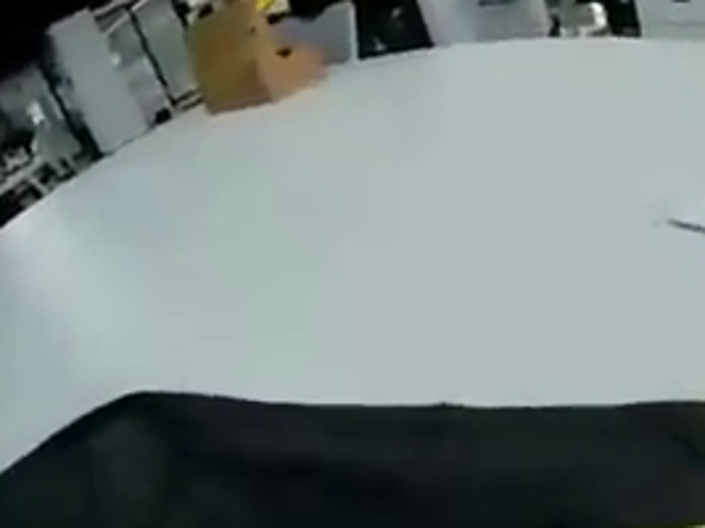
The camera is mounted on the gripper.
Q: How far is the cardboard box @ (241, 54) from where the picture was taken? Round it. Write numbers in words.
A: one hundred nine centimetres
Q: Which of these two is further from the camera: point (703, 27), the dark sleeve @ (347, 502)?
A: point (703, 27)
Q: Tell me which of point (315, 165) and point (38, 67) sits nearer to the lens.
A: point (315, 165)
